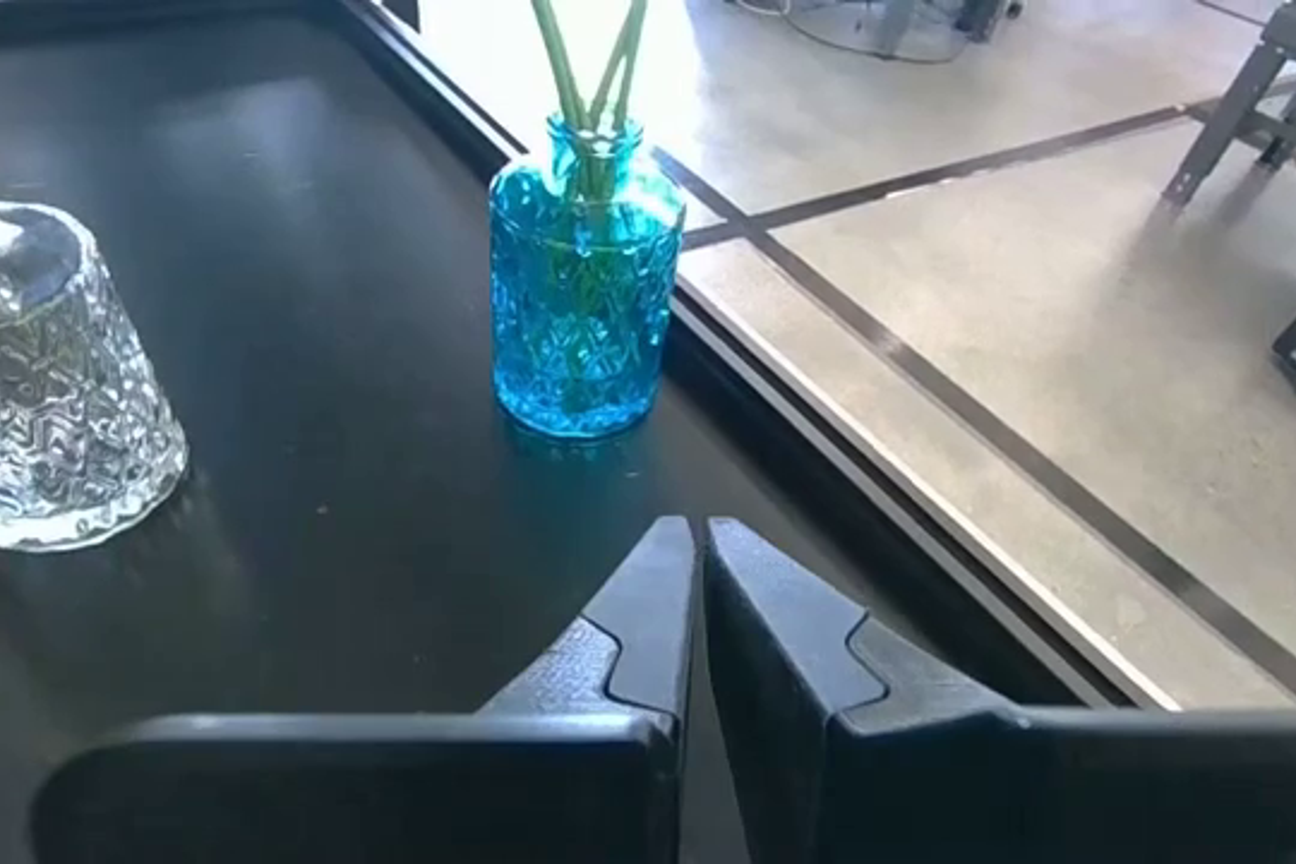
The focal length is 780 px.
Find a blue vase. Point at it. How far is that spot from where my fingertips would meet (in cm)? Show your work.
Where the fingertips would meet: pixel (713, 558), depth: about 10.9 cm
Blue vase: pixel (584, 303), depth: about 24.9 cm
Ahead = object depth - fingertip depth = 24.9 - 10.9 = 14.0 cm
Right of the fingertips: about -2.7 cm
Down from the fingertips: about -5.7 cm
Straight-line distance = sqrt(ahead^2 + right^2 + down^2) = sqrt(14.0^2 + (-2.7)^2 + (-5.7)^2) = 15.4 cm
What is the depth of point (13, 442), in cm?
19.5
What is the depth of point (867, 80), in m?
2.684
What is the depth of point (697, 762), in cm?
21.1
